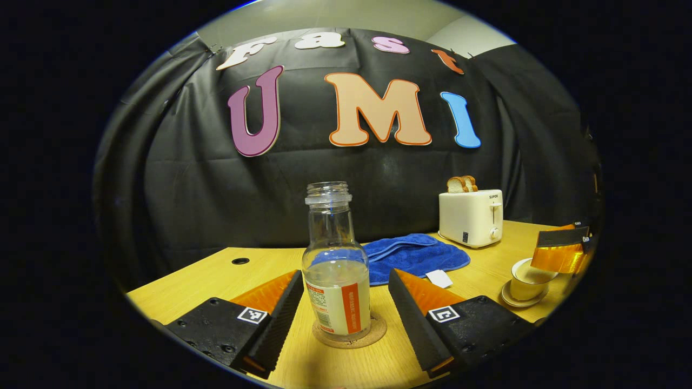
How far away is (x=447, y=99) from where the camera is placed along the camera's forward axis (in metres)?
0.481

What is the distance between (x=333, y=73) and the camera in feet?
1.494

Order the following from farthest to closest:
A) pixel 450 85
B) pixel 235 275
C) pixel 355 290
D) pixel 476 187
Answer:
pixel 450 85, pixel 476 187, pixel 235 275, pixel 355 290

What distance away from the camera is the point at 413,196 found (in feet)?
1.633

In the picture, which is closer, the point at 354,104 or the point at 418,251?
the point at 418,251

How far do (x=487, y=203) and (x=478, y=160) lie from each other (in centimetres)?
29.2

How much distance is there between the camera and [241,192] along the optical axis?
45.9 cm

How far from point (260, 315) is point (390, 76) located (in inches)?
29.43

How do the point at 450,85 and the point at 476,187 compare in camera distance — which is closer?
the point at 476,187

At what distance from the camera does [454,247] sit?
0.323 metres

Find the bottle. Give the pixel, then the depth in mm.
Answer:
(336, 270), 119 mm

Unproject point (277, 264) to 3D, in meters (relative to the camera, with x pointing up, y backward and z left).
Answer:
(-0.175, -0.362, 0.163)

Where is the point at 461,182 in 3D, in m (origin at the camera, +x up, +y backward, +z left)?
(0.056, -0.413, -0.330)

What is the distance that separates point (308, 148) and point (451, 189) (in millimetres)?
452

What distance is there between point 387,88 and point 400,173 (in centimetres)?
35.0

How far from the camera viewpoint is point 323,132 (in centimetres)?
46.2

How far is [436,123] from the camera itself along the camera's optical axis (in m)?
0.485

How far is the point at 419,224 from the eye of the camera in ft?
1.676
